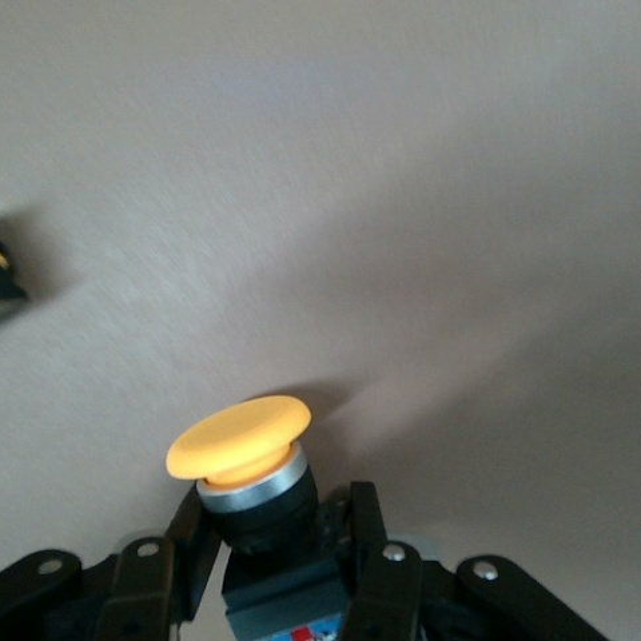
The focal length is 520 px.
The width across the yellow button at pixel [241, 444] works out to 0.039 m.
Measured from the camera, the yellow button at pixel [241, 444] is 0.130 m away.
